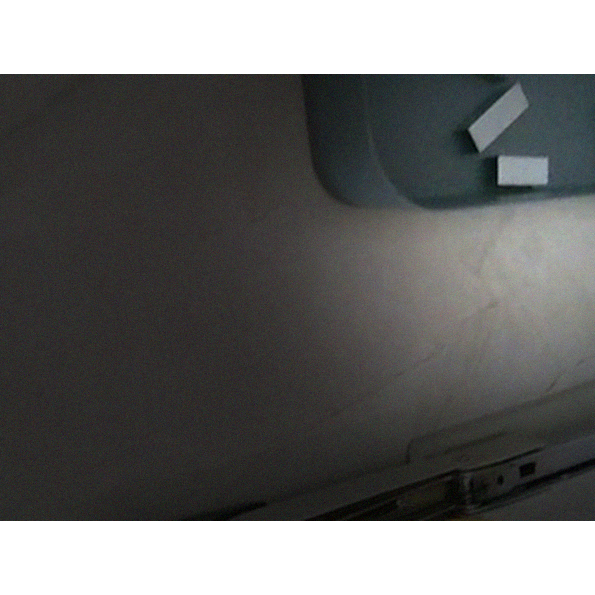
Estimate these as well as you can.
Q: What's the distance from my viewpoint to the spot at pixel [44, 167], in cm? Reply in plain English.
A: The camera's distance to the spot at pixel [44, 167] comes out to 21.2 cm.
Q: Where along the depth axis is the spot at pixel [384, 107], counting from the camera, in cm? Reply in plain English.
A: The distance from the camera to the spot at pixel [384, 107] is 28.9 cm.
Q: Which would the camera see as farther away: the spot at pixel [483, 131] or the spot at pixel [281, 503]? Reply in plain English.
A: Comparing the spot at pixel [281, 503] and the spot at pixel [483, 131], the more distant object is the spot at pixel [483, 131].
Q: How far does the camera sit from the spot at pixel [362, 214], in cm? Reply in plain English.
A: From the viewpoint of this photo, the spot at pixel [362, 214] is 28.5 cm away.
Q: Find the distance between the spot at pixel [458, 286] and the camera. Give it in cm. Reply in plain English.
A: Along the camera's viewing axis, the spot at pixel [458, 286] is 31.6 cm out.
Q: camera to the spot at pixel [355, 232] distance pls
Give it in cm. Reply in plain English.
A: The distance from the camera to the spot at pixel [355, 232] is 28.3 cm.
